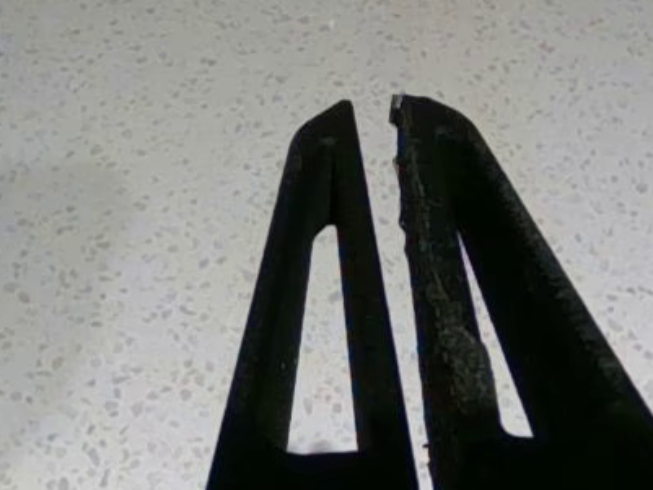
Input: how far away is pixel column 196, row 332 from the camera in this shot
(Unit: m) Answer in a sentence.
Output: Pixel column 196, row 332 is at a depth of 0.328 metres.
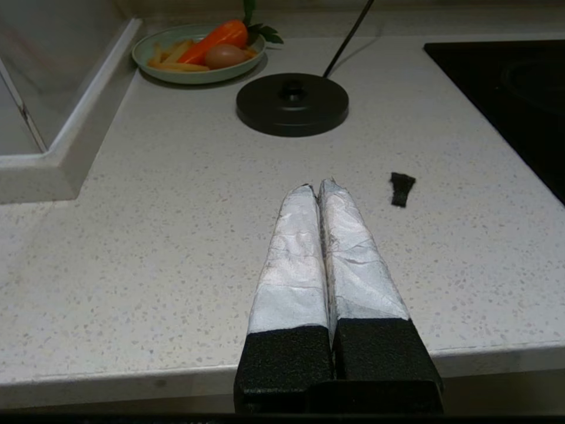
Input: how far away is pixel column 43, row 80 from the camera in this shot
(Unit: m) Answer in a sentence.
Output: Pixel column 43, row 80 is at a depth of 0.351 metres.
